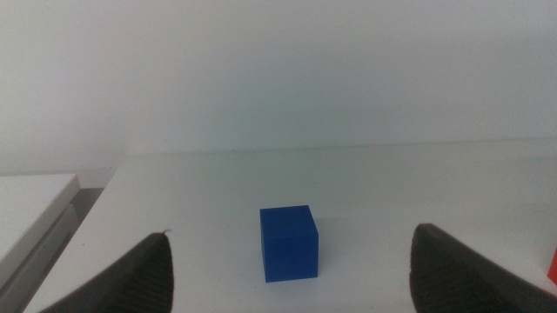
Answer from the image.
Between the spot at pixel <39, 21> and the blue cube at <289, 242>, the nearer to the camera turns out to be the blue cube at <289, 242>.
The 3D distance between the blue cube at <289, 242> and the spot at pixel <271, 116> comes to thirty centimetres.
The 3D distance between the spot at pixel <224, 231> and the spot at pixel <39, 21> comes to thirty-nine centimetres.
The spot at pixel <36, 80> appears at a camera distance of fifty-eight centimetres.
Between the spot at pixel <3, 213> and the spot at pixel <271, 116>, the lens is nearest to the spot at pixel <3, 213>.
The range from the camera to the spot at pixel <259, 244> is forty-three centimetres.
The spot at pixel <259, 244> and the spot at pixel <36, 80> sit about forty-two centimetres from each other.
